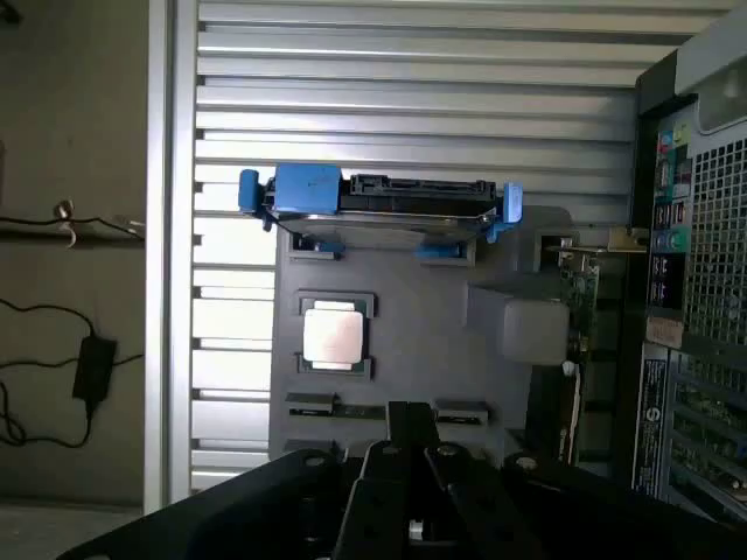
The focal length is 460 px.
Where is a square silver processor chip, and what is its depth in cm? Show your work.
Location: (333, 331)
Edge pixels: (333, 309), (333, 368)
Size in the image = 368 − 309 = 59 px
Physical size ≈ 4.3 cm
Distance from the camera = focal length × physical size / size in the image = 460 × 4.3 / 59 = 33.5 cm
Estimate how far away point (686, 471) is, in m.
0.300
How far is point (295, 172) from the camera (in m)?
0.187
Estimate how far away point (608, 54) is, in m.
0.336
